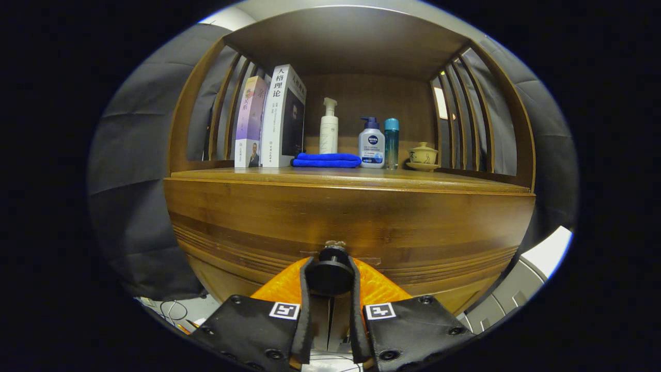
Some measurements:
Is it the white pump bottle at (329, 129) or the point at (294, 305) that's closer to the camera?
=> The point at (294, 305)
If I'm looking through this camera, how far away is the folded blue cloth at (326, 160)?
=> About 32.9 cm
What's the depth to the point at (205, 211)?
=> About 16.3 cm
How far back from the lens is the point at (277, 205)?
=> About 14.6 cm
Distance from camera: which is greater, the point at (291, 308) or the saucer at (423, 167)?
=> The saucer at (423, 167)
